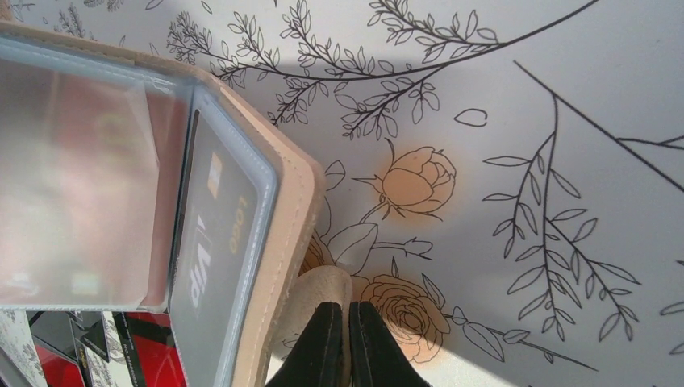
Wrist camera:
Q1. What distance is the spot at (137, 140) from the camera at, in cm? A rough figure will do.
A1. Maybe 11 cm.

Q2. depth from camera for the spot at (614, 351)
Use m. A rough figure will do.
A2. Close to 0.07 m.

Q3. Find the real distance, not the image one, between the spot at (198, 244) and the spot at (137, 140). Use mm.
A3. Around 38 mm, point to point.

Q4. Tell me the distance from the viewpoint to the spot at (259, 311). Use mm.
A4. Estimated at 80 mm.

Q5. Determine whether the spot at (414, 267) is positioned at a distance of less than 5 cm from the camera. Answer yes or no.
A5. no

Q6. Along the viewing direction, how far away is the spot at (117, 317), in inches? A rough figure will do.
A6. That's 8 in.

